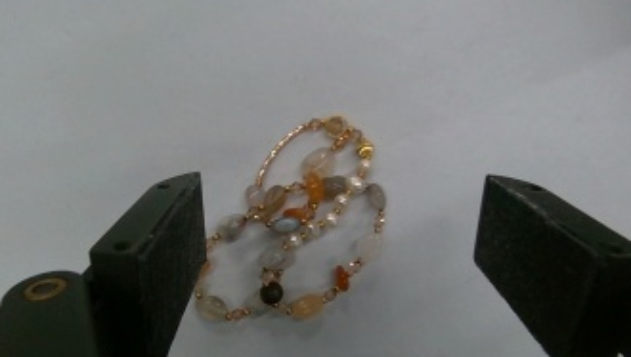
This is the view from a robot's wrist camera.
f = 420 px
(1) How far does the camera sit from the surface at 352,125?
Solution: 0.15 m
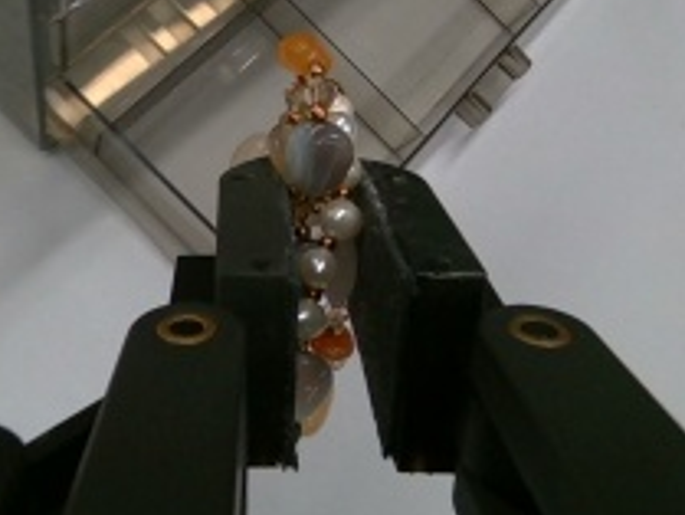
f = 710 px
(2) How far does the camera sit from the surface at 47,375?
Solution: 0.18 m
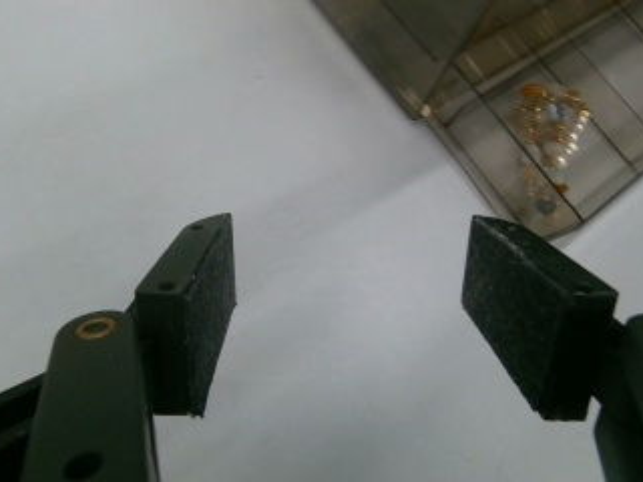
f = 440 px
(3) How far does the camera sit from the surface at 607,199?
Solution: 0.20 m
